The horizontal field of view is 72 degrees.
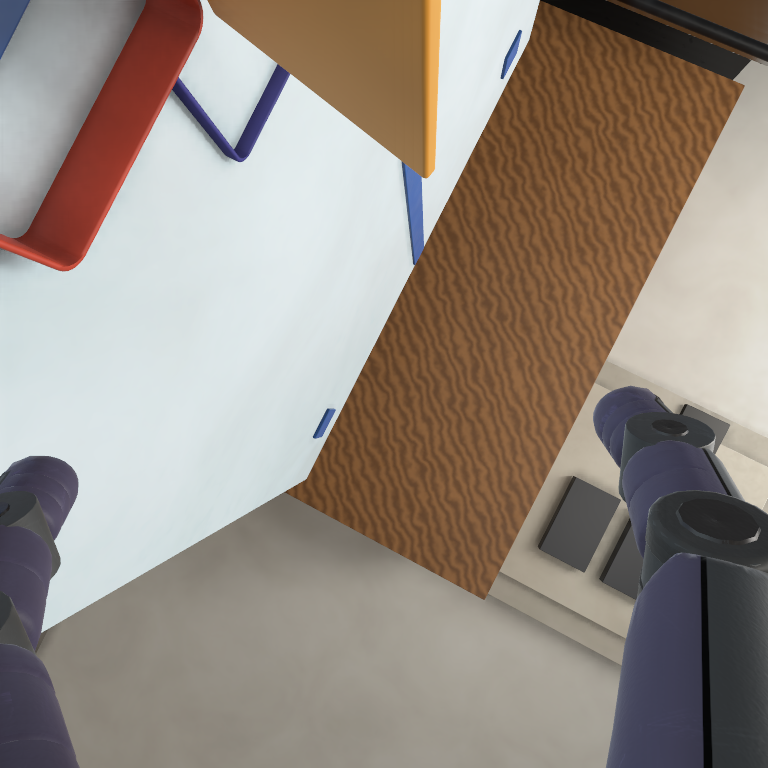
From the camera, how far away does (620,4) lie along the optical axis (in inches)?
66.22

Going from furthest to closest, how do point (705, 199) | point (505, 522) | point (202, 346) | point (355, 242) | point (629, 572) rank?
1. point (705, 199)
2. point (629, 572)
3. point (505, 522)
4. point (355, 242)
5. point (202, 346)

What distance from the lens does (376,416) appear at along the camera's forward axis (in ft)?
5.899

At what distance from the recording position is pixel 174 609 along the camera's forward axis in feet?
7.169

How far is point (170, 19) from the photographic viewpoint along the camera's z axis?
0.765ft

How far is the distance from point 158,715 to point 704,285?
9.145 feet

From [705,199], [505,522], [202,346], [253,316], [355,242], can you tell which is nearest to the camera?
[202,346]

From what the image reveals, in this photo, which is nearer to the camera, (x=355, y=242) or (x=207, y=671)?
(x=355, y=242)

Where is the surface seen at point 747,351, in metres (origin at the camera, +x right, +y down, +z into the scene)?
(1.399, -0.125, 2.038)

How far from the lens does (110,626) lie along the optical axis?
2205mm

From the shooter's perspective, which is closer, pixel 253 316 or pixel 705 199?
pixel 253 316

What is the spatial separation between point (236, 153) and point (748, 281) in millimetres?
2291

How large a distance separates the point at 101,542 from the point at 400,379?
1.394 metres

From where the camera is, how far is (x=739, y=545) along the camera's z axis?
0.256ft

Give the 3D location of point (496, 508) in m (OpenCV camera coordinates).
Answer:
(0.372, 0.412, 1.750)

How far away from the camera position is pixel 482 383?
1.772m

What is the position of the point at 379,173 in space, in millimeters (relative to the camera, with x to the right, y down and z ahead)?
(-6, -270, 679)

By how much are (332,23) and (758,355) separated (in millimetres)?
2370

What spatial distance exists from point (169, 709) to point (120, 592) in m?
0.515

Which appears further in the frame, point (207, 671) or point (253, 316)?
point (207, 671)

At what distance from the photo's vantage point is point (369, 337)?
119.9 centimetres

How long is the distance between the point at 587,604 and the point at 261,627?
1279 mm

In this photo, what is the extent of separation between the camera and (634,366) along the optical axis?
207.1 centimetres
